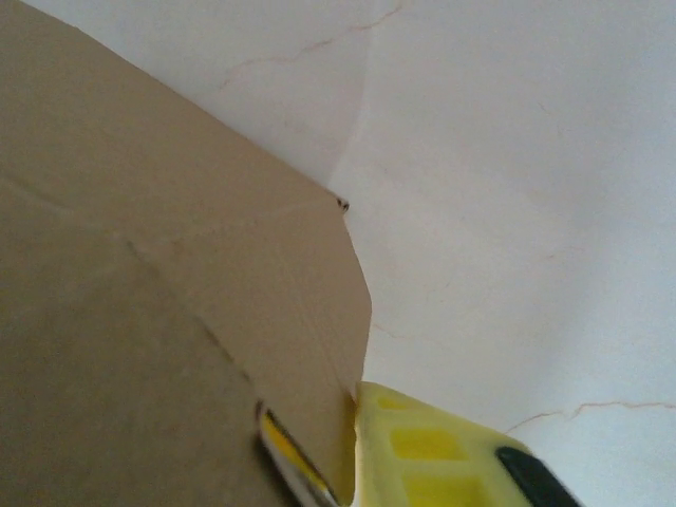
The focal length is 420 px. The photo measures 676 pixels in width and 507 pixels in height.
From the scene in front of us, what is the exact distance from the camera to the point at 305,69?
9.38 inches

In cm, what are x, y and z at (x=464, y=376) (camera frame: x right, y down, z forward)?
(7.7, 7.4, 24.8)

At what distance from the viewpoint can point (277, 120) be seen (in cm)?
24.2

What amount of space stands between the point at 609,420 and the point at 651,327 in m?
0.060

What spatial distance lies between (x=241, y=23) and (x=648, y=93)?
0.762 feet

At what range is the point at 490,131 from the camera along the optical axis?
0.771 feet

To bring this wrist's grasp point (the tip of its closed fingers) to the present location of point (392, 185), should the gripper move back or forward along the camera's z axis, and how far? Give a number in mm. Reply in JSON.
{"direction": "forward", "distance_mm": 147}

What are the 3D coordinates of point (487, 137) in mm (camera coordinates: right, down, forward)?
(86, -66, 235)

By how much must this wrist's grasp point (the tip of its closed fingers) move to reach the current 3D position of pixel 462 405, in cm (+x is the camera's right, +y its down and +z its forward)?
(7.5, 5.8, 15.6)

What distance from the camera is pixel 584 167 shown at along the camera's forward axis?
0.766ft

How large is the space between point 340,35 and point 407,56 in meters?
0.040

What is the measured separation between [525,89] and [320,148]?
0.394 ft

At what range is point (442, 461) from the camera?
0.202ft

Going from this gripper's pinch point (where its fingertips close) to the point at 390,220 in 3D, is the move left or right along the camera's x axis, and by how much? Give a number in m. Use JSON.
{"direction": "right", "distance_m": 0.030}

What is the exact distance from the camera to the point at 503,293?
242mm

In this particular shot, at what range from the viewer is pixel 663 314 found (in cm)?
23.7

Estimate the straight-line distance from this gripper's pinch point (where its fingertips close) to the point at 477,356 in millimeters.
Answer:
176

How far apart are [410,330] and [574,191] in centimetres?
12.3

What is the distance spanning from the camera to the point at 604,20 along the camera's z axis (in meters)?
0.226

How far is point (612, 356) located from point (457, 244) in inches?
4.43

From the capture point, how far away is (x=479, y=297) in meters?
0.243

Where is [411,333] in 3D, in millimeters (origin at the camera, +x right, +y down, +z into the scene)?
(45, 48, 248)
